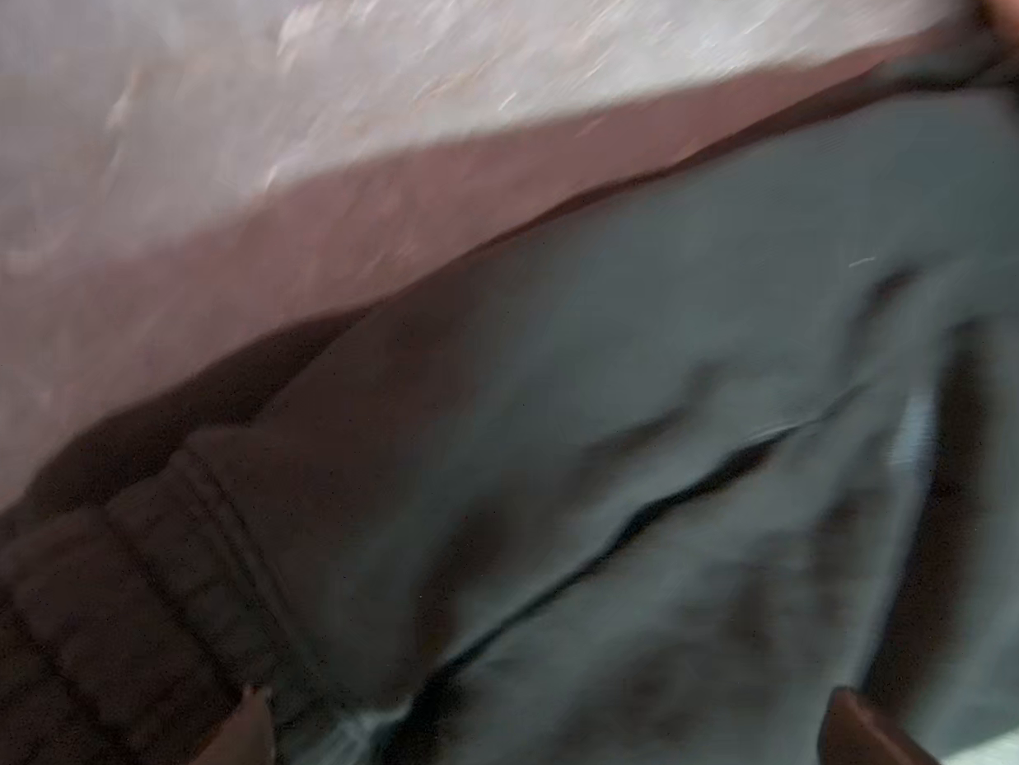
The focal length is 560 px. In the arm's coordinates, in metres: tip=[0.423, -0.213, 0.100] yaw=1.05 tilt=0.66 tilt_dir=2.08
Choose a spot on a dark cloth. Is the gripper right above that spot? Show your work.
Dark cloth: pixel (618, 429)
Spot straight below the gripper: (472, 643)
Offset right in the picture ≈ 0.046 m
Offset up in the picture ≈ 0.051 m
Picture right, in the arm's axes = (cos(yaw), sin(yaw)) = (cos(1.05), sin(1.05)) = (0.498, 0.867)
Picture up, in the arm's axes = (-sin(yaw), cos(yaw)) = (-0.867, 0.498)
Move = offset right × picture right + offset up × picture up = 0.046 × (0.498, 0.867) + 0.051 × (-0.867, 0.498) = (-0.021, 0.065) m
New position = tip + move = (0.423, -0.213) + (-0.021, 0.065) = (0.402, -0.148) m
Length of the move = √((-0.021)² + 0.065²) = 0.068 m
Lined up (within 0.02 m)? 0.068 ≥ 0.02, so no
